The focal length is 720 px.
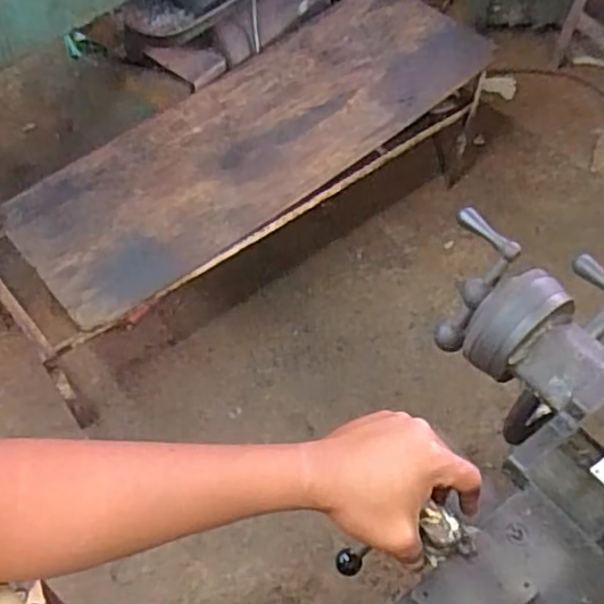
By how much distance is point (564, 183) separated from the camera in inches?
83.12

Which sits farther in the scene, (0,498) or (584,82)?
(584,82)

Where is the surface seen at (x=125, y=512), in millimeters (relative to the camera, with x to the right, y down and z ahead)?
(-114, 136, 458)

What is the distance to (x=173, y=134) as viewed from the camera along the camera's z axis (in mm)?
1803

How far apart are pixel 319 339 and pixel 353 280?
0.740 ft

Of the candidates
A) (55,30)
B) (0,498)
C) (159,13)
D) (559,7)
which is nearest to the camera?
(0,498)

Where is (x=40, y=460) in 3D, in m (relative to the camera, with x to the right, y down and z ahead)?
(-0.167, 0.101, 0.452)

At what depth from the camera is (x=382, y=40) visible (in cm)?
193.8

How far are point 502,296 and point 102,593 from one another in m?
1.12

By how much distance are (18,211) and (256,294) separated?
61.4 centimetres

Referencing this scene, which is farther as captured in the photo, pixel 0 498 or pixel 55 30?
pixel 55 30

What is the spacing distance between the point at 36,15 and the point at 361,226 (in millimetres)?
972

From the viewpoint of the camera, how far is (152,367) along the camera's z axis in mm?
1763

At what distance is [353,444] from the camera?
1.640 feet

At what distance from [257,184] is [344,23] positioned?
62.9 centimetres

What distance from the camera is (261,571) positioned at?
1.44 m

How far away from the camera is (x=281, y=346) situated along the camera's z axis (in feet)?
5.80

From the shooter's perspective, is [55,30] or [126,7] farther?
[126,7]

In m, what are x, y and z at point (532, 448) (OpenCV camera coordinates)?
(0.189, 0.121, 0.590)

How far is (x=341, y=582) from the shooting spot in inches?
54.86

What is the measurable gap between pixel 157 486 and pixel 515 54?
2.45 m

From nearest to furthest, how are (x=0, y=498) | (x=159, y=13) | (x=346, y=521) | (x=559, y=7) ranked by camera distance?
(x=0, y=498) < (x=346, y=521) < (x=159, y=13) < (x=559, y=7)

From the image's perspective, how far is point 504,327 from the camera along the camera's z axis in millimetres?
626
